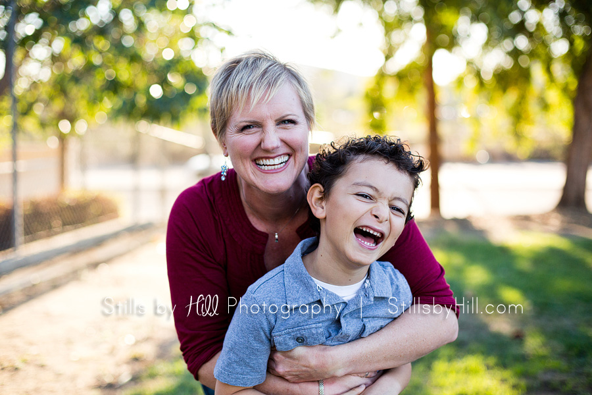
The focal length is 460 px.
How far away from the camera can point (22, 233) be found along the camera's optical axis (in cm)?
691

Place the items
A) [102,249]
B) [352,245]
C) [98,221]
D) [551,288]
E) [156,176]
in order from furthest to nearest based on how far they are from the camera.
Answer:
[156,176], [98,221], [102,249], [551,288], [352,245]

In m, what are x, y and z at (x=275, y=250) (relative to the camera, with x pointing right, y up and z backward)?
(-0.10, -0.26, -2.25)

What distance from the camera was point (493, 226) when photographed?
29.7ft

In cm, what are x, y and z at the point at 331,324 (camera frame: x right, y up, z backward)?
(14, -51, -184)

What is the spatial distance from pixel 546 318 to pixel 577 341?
526mm

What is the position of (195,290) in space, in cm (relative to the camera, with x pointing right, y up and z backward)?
(-45, -42, -205)

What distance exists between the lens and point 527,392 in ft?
10.5

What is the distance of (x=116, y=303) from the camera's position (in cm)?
521

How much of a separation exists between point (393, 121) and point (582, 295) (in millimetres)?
7581

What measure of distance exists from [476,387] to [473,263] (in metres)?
3.26

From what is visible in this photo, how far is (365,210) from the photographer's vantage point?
1.78m

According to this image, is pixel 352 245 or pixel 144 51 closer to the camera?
pixel 352 245

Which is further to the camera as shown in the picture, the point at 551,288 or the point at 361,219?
the point at 551,288

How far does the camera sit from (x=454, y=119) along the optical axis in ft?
47.2

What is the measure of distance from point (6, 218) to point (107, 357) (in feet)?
12.0

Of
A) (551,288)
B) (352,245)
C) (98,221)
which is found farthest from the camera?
(98,221)

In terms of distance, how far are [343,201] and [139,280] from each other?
197 inches

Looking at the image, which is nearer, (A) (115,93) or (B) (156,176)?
(A) (115,93)

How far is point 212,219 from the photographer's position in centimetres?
216

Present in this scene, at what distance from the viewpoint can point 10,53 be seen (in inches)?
224

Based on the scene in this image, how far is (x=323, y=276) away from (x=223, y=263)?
1.80 feet

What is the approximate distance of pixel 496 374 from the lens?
11.4 feet
